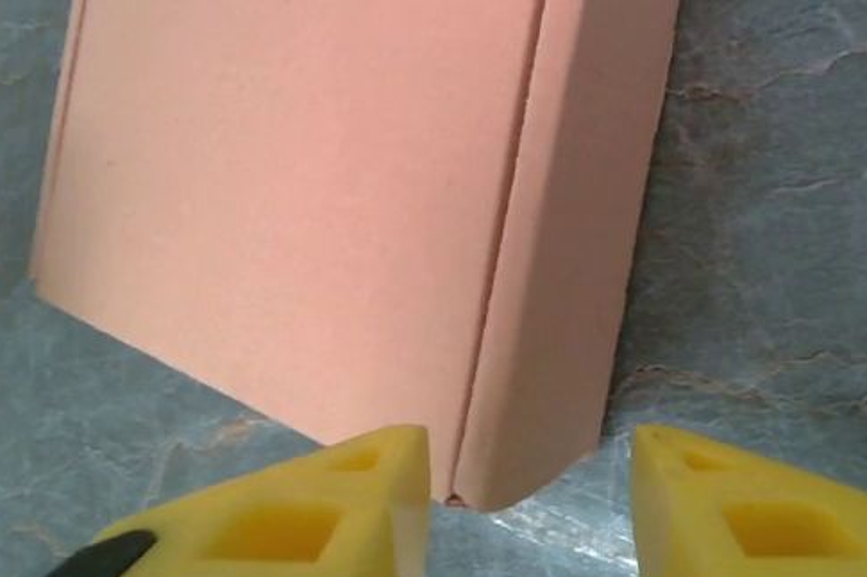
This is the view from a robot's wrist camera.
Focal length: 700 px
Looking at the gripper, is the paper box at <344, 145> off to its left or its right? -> Left.
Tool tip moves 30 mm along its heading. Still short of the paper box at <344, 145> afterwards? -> Yes.
